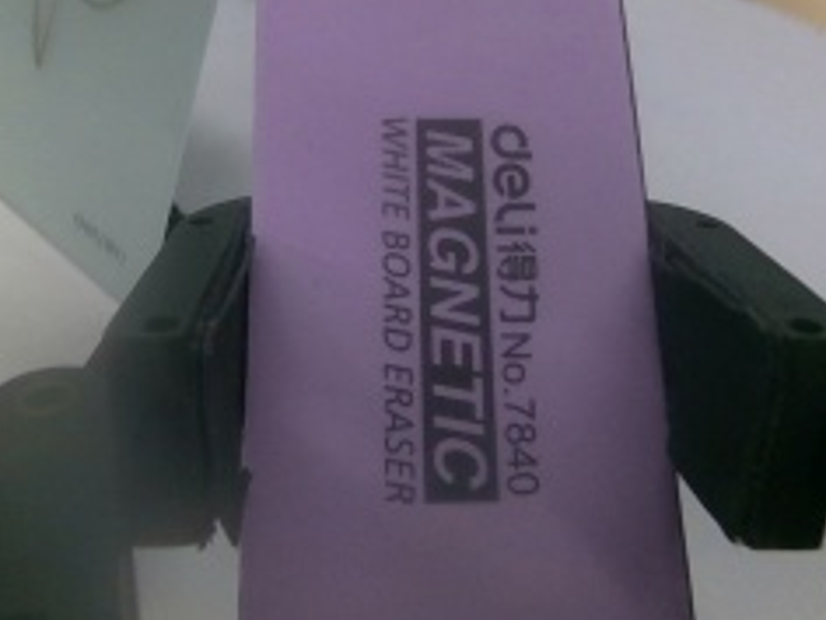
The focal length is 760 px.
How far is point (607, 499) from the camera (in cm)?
8.3
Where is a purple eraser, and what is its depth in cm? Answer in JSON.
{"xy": [463, 506], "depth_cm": 8.3}
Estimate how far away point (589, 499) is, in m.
0.083
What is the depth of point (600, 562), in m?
0.082
